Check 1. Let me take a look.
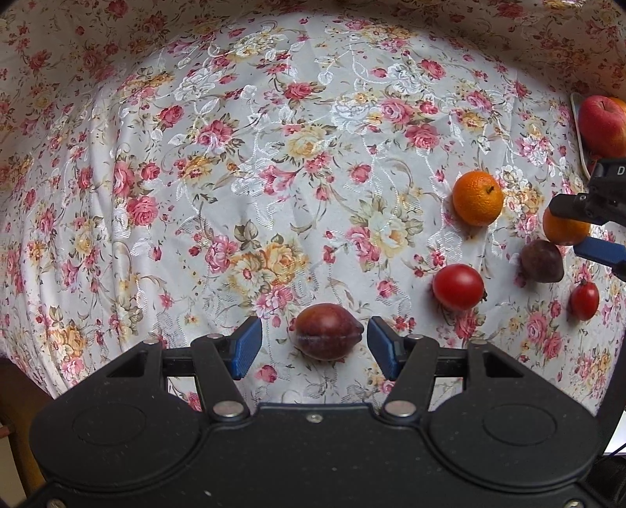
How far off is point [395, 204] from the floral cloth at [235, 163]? 12.0 cm.
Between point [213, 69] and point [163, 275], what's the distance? 18.6 cm.
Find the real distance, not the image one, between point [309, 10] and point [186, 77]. 14.7 cm.
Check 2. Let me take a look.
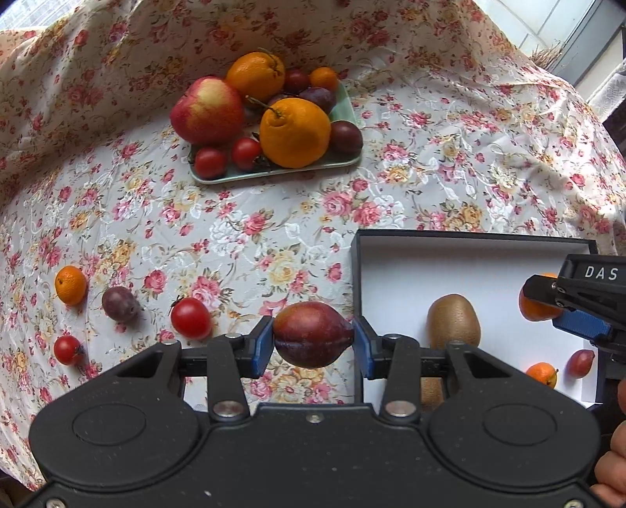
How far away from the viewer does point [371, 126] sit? 31.2 cm.
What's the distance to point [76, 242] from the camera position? 25.2 cm.
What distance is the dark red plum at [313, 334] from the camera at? 12.3 cm.
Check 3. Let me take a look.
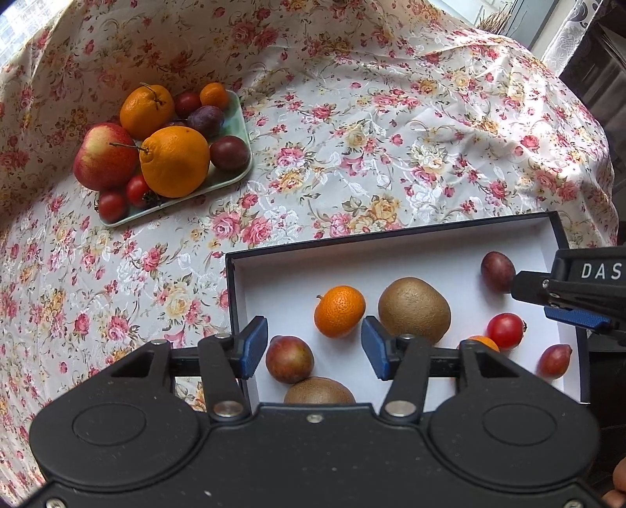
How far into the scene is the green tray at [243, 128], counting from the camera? 28.3 cm.
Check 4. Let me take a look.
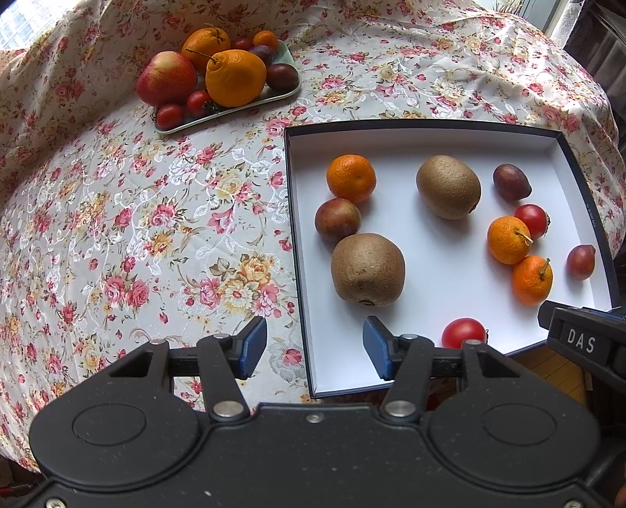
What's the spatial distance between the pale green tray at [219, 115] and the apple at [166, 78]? 8.0 cm.
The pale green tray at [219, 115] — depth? 28.7 cm.
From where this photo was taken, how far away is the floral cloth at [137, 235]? 25.1 cm.
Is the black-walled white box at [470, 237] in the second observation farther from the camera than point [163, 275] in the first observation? Yes.
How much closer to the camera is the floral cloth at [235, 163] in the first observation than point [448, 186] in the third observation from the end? 8.6 cm.
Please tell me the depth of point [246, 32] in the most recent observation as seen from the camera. 31.5 cm.
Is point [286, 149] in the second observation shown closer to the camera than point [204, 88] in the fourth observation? Yes.
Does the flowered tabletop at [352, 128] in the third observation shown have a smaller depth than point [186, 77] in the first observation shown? No.
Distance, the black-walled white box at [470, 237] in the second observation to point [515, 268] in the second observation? 8.9 cm.
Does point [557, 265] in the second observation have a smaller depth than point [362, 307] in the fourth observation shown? No.
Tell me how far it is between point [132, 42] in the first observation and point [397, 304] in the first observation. 39.4 cm.
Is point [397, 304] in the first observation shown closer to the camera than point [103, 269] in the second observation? Yes.
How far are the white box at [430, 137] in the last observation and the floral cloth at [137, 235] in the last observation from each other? 30.2 cm.
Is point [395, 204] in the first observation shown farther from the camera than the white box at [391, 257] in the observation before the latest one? No.
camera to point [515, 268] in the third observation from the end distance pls 26.3 cm.
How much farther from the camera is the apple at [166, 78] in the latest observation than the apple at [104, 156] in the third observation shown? 3.6 cm.
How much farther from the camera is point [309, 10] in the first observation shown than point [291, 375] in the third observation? 3.5 cm.
